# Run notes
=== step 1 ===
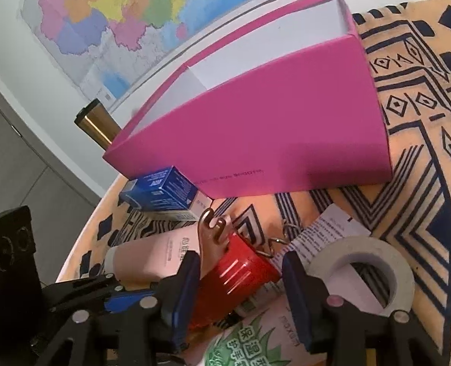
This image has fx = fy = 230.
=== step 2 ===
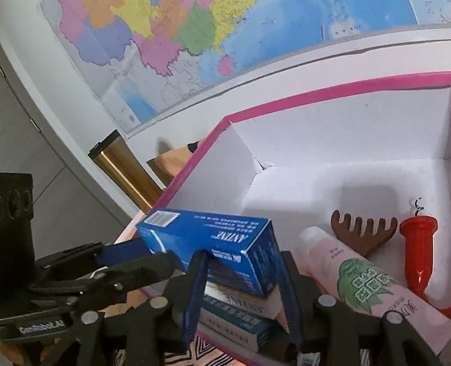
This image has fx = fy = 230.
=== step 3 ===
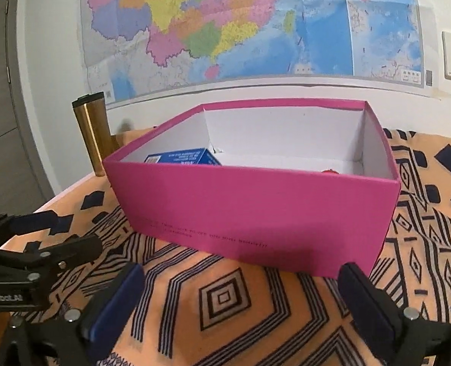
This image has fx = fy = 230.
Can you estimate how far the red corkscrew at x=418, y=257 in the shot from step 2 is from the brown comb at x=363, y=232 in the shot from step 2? Roughly 7.2 centimetres.
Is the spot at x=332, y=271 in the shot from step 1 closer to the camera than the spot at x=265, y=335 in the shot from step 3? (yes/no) Yes.
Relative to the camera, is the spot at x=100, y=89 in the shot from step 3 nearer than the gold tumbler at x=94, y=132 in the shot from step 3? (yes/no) No.
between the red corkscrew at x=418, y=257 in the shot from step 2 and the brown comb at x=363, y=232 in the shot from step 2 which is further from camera The brown comb.
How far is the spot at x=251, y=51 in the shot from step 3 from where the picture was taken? Roughly 39.2 centimetres.
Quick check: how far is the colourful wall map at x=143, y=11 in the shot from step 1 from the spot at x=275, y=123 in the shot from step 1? Roughly 45.9 centimetres.
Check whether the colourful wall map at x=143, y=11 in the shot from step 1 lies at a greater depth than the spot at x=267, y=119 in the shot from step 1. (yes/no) Yes.
